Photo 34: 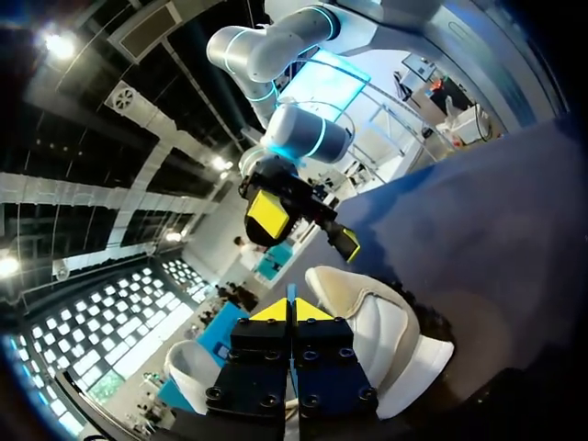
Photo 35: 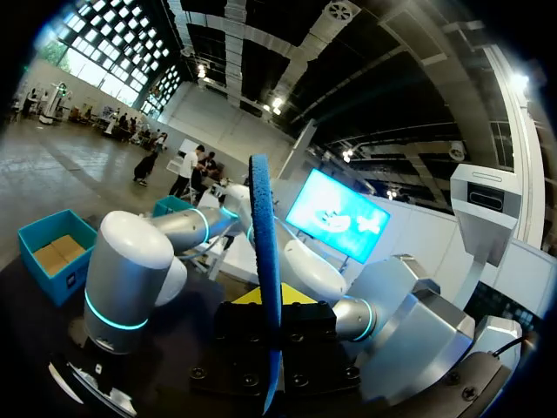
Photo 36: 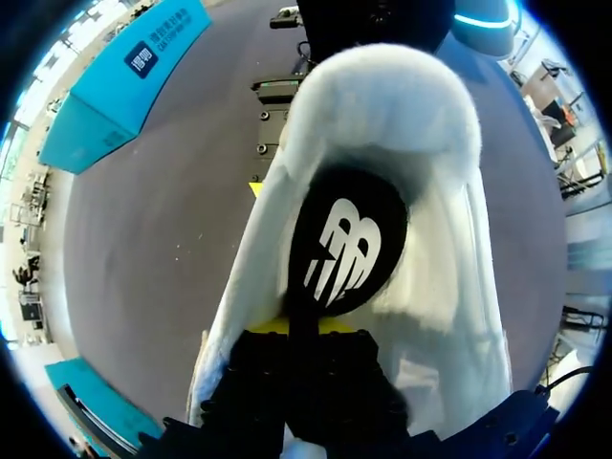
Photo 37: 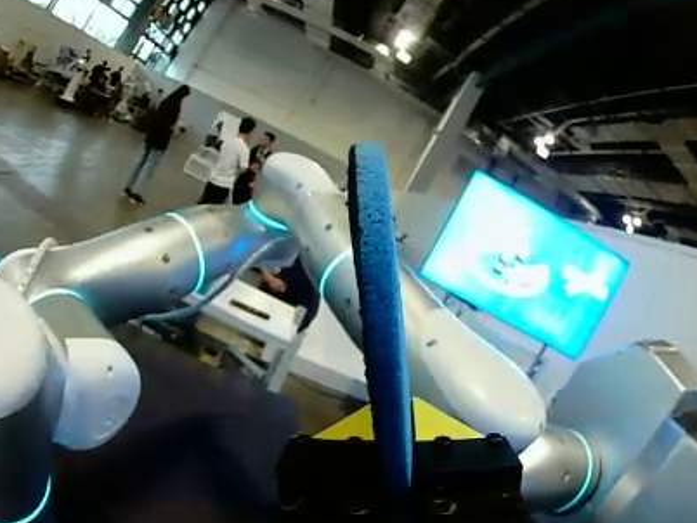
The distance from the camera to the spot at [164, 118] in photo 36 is 0.18 m.
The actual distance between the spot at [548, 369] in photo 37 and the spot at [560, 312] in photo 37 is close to 1.52 m.
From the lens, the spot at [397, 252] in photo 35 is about 2.48 m away.
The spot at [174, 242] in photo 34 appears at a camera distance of 6.85 m.
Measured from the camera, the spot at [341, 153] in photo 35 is 7.42 m away.
